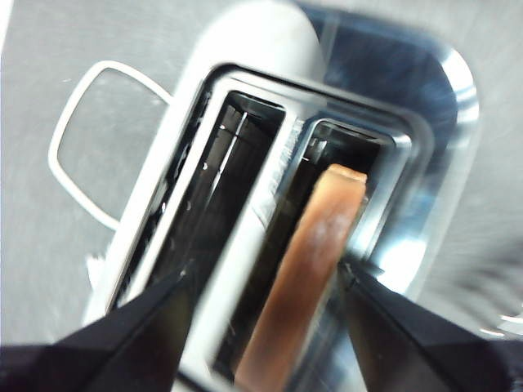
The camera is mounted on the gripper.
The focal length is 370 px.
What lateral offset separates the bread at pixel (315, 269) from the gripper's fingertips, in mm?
right by 18mm

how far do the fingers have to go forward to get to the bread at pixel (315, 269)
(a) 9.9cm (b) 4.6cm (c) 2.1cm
c

